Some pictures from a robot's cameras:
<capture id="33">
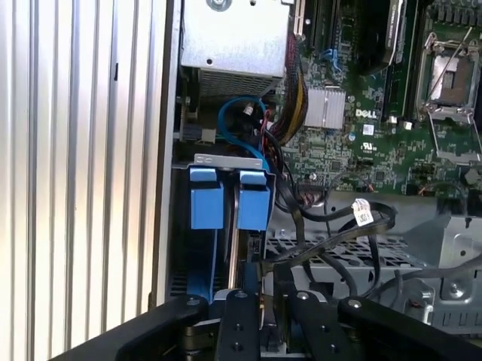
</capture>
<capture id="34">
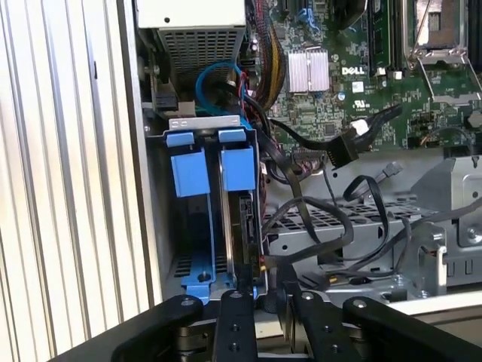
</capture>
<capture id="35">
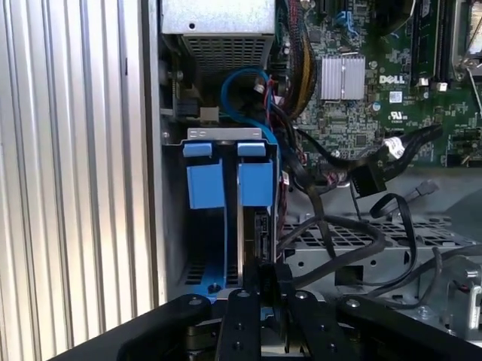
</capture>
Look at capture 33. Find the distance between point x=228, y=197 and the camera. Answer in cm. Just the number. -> 20.2
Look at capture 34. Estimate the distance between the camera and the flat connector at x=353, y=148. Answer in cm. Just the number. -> 14.5
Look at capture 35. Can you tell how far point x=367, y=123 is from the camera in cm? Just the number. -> 31.1
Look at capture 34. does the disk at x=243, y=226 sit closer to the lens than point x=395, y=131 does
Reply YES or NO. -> YES
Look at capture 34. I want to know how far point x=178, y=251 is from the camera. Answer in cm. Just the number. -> 29.0
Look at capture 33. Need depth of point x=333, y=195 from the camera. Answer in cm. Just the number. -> 36.2
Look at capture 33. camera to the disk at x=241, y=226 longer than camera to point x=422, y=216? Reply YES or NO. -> NO
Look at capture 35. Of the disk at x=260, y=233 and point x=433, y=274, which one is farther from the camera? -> point x=433, y=274
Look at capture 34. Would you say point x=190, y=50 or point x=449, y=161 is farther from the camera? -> point x=449, y=161
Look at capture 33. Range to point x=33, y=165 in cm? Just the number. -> 31.8
